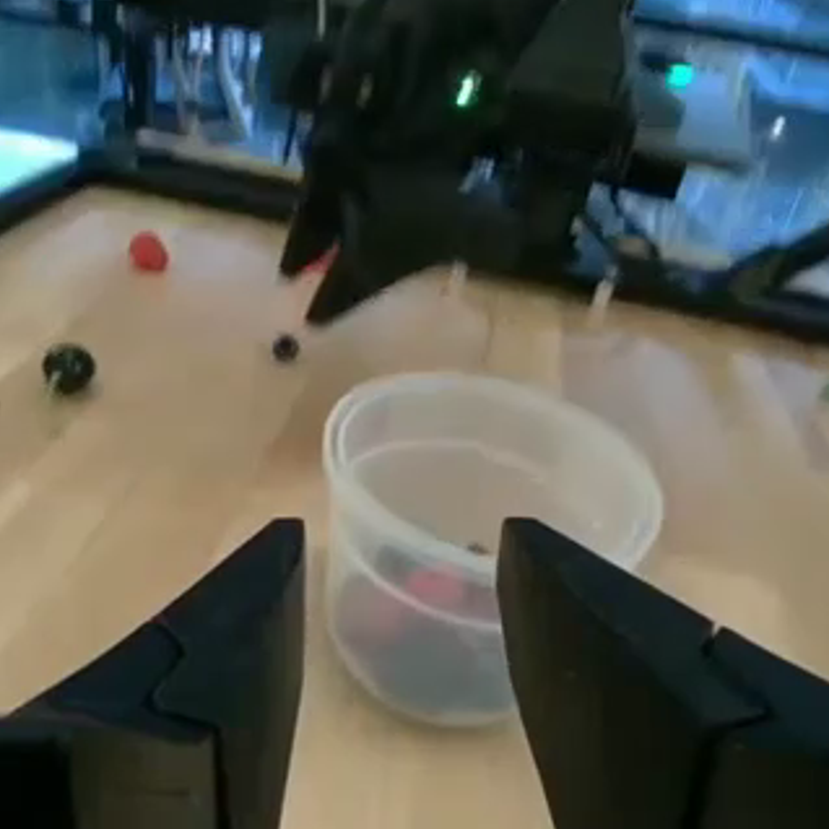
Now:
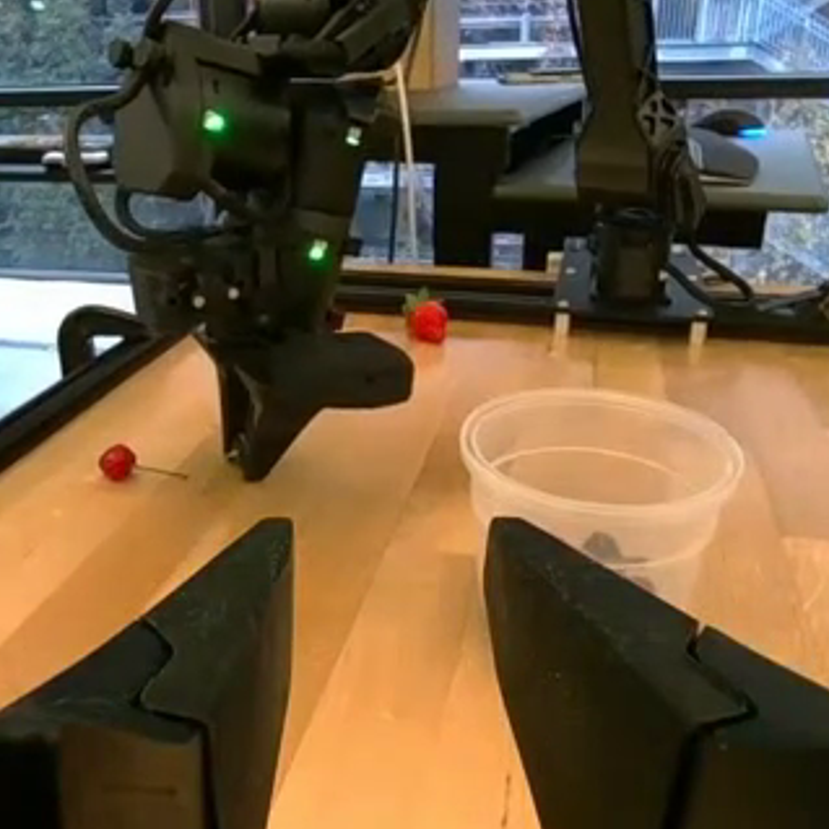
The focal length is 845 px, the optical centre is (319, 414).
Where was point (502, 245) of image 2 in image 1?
hidden
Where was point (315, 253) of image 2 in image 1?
moved
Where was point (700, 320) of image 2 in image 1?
[607, 282]
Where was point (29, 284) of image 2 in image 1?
out of view
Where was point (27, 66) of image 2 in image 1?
out of view
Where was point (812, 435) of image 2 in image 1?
[707, 431]
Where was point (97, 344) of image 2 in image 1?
out of view
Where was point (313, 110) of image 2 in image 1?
moved
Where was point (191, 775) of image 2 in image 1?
on the gripper
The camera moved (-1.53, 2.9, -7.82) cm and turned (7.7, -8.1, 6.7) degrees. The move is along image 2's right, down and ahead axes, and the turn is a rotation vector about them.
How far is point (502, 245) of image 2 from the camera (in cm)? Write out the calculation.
Match in image 1: hidden, so can't triangulate
Estimated depth: about 104.4 cm
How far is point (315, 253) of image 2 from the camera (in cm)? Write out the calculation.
Match in image 1: it moved, so can't triangulate
Estimated depth: about 42.6 cm
